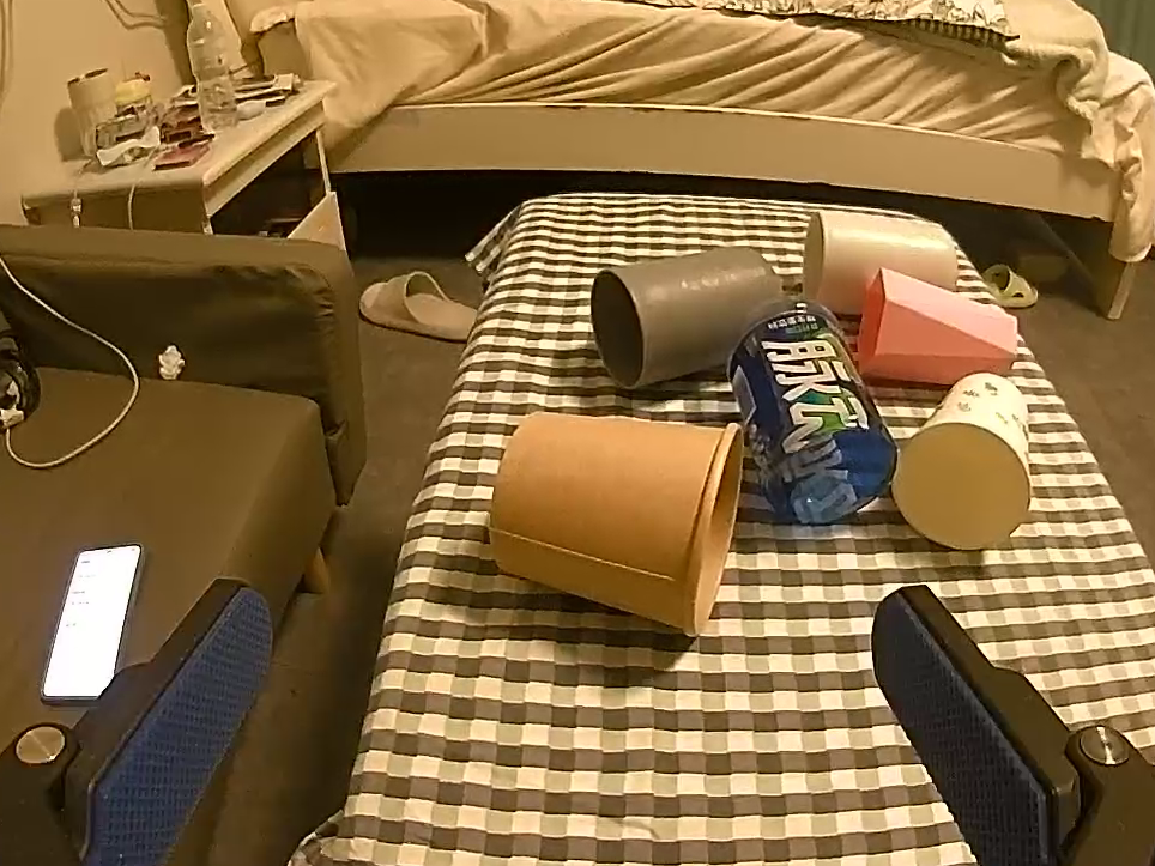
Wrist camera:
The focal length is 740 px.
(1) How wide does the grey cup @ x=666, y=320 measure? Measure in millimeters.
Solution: 67 mm
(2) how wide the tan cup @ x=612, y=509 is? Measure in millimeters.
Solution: 74 mm
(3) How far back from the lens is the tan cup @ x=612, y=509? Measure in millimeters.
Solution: 273 mm
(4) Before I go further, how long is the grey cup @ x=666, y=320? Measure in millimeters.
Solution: 113 mm
